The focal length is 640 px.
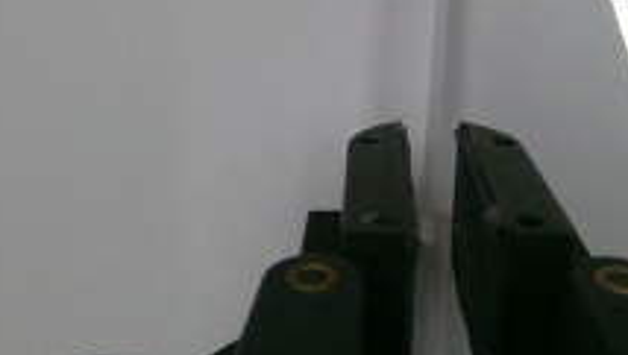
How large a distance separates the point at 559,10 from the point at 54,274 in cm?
10.2

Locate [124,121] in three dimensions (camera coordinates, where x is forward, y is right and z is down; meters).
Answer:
(0.107, -0.031, -0.009)

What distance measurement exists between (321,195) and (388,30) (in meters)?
0.034

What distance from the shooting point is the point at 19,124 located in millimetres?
106

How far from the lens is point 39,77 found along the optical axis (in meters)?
0.109

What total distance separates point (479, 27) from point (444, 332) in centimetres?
5.5

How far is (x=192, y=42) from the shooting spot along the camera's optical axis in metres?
0.114

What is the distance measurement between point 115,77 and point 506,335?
0.076m

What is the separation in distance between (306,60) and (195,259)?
1.56 inches

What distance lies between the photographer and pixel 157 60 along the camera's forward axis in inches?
4.41

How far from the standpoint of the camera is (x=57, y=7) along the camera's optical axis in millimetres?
115

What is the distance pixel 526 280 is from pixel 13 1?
3.90 inches

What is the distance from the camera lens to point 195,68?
11.2cm

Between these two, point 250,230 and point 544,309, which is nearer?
point 544,309

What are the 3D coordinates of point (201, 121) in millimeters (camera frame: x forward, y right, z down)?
(108, -19, -9)

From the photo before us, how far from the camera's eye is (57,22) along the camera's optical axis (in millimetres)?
114

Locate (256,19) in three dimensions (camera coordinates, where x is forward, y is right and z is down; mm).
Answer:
(117, -10, -29)

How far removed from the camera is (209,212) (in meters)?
0.103

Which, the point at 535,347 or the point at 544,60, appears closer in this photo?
the point at 535,347

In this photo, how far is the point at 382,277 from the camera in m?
0.071

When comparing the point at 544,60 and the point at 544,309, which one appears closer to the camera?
the point at 544,309
